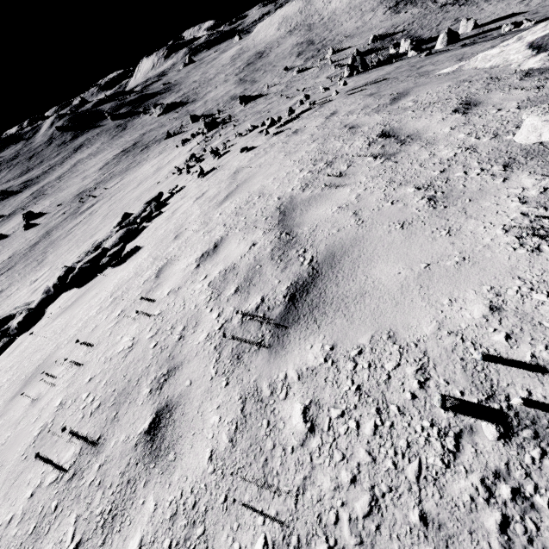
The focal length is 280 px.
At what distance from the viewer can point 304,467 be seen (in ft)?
4.37

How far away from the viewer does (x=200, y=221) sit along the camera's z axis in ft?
17.7

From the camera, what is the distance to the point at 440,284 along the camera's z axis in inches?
68.8

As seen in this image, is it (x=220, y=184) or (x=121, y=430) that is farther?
(x=220, y=184)

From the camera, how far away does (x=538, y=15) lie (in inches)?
799

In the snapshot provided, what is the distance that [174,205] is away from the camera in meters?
8.95

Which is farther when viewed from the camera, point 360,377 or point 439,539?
point 360,377

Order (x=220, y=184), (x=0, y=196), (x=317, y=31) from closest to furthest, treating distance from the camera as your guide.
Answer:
(x=220, y=184)
(x=0, y=196)
(x=317, y=31)

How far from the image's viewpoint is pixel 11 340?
23.1 ft

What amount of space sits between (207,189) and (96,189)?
3773cm

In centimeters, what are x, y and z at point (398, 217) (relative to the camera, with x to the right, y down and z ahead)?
(112, -51, 248)

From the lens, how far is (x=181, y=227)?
19.3ft

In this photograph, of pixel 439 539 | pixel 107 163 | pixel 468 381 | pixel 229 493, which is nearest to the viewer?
pixel 439 539

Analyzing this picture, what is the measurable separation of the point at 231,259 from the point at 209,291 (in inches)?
20.9

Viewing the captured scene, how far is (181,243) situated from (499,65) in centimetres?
658

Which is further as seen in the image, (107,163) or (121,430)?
(107,163)

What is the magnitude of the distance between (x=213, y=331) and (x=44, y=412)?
200 cm

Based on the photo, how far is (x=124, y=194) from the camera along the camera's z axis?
26.0 m

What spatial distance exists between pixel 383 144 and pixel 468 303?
10.8ft

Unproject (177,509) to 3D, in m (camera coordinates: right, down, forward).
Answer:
(-0.51, 1.24, 1.45)

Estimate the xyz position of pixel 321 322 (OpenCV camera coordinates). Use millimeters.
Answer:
(331, 342, 1961)

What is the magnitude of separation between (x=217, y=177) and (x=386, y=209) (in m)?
6.58

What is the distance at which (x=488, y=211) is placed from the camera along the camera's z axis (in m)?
2.07
